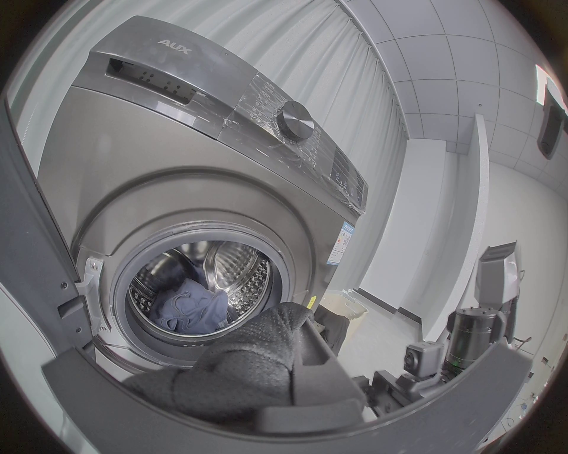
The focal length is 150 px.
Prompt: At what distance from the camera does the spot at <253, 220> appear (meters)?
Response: 0.226 meters

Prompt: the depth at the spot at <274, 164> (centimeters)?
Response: 20.2 centimeters

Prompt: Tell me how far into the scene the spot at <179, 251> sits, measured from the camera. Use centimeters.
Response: 41.3 centimeters

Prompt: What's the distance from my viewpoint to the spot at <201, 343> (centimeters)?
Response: 29.0 centimeters

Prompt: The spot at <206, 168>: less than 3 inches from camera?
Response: no

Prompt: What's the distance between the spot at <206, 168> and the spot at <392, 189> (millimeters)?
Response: 2611 millimeters

